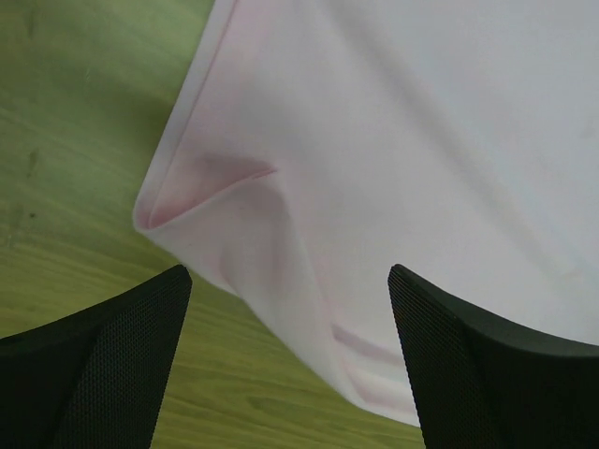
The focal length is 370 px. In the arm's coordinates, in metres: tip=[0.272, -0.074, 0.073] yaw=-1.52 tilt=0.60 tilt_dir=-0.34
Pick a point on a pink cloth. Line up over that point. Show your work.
Pink cloth: at (348, 139)
Going straight down, the gripper lands at: (263, 221)
Error right in the picture ≈ 0.050 m
Error up in the picture ≈ 0.045 m
Picture right, in the arm's axes = (cos(yaw), sin(yaw)) = (cos(-1.52), sin(-1.52)) = (0.051, -0.999)
Picture up, in the arm's axes = (-sin(yaw), cos(yaw)) = (0.999, 0.051)
Move = error right × picture right + error up × picture up = 0.050 × (0.051, -0.999) + 0.045 × (0.999, 0.051) = (0.048, -0.048) m
Target = tip + move = (0.272, -0.074) + (0.048, -0.048) = (0.320, -0.122) m
Length of the move = √(0.048² + (-0.048)²) = 0.068 m
Lined up before moving (within 0.02 m)? 0.068 ≥ 0.02, so no
